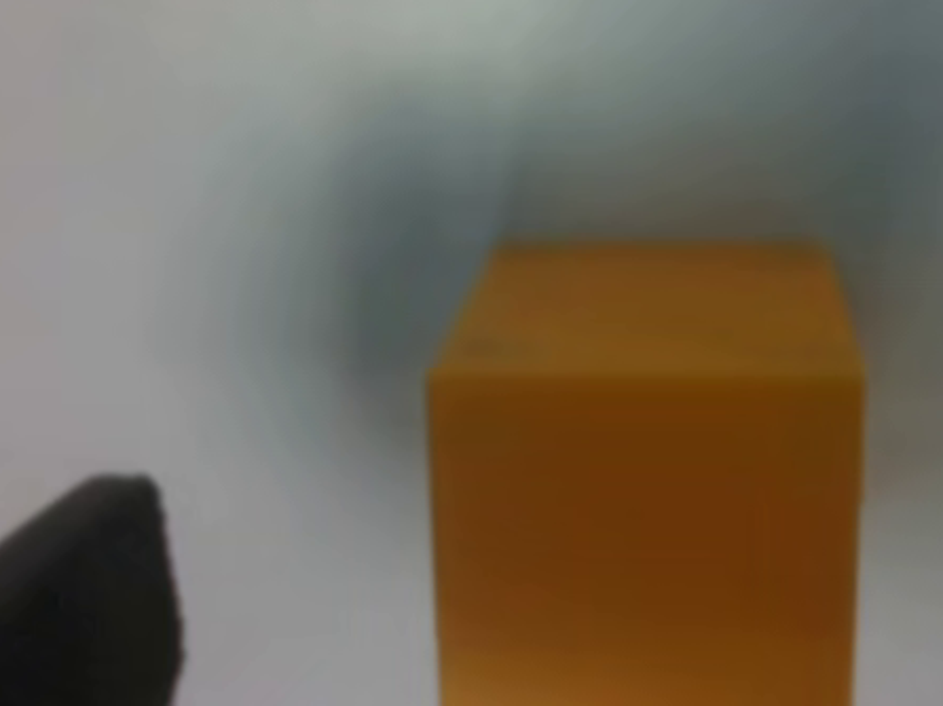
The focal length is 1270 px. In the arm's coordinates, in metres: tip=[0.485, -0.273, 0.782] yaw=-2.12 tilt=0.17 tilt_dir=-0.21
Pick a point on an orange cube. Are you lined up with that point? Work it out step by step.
Orange cube: at (645, 474)
Going straight down, the gripper lands at: (647, 533)
Gap right in the image ≈ 0.000 m
Gap up in the image ≈ 0.007 m
Image right, in the arm's axes = (cos(yaw), sin(yaw)) = (cos(-2.12), sin(-2.12)) = (-0.522, -0.853)
Image up, in the arm's axes = (-sin(yaw), cos(yaw)) = (0.853, -0.522)
Move = gap right · image right + gap up · image up = 0.000 · (-0.522, -0.853) + 0.007 · (0.853, -0.522) = (0.006, -0.004) m
New position = tip + move = (0.485, -0.273) + (0.006, -0.004) = (0.491, -0.277) m
Length of the move = √(0.006² + (-0.004)²) = 0.007 m
Lined up (within 0.02 m)? 0.007 < 0.02, so yes
